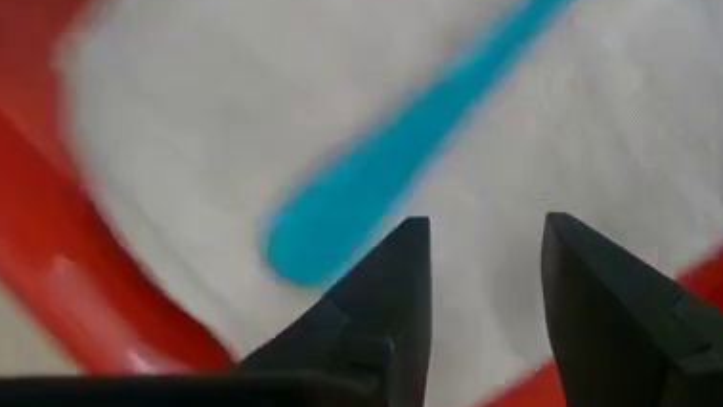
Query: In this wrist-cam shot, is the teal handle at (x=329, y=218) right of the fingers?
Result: No.
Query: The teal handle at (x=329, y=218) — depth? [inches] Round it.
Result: 5
